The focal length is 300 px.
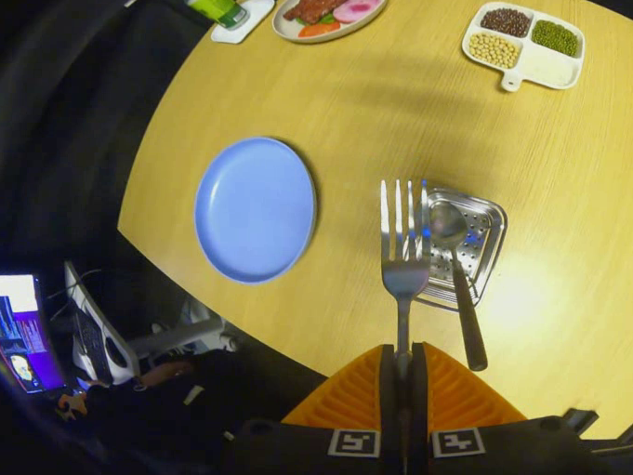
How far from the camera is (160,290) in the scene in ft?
4.34

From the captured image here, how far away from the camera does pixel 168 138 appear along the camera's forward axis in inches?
22.15

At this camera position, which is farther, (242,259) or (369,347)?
(242,259)

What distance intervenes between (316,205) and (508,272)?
0.25m

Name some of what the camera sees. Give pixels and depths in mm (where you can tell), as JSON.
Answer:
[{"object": "table", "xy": [593, 257], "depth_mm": 237}, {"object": "metal holder", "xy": [468, 247]}, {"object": "divided tray", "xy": [524, 46], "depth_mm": 256}, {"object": "fork", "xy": [403, 253]}, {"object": "blue plate", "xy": [254, 207], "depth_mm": 441}, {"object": "green bottle", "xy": [213, 3]}]

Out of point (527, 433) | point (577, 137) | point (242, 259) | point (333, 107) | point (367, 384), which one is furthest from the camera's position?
point (242, 259)

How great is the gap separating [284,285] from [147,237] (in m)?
0.37

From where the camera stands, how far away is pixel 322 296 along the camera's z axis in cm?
39.7

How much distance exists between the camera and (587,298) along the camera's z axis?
0.781 ft

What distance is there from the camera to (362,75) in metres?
0.37

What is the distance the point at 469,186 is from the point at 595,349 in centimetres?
28.9

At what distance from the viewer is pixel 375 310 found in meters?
0.36

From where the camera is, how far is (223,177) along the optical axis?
1.498 ft

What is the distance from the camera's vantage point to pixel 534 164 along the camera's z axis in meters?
0.27

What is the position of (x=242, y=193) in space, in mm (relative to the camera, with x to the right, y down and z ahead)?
(-115, -73, 450)

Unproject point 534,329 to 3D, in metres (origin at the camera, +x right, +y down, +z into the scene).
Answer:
(0.241, 0.127, 0.269)

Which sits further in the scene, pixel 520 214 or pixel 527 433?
pixel 520 214

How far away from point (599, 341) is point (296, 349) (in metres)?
0.41
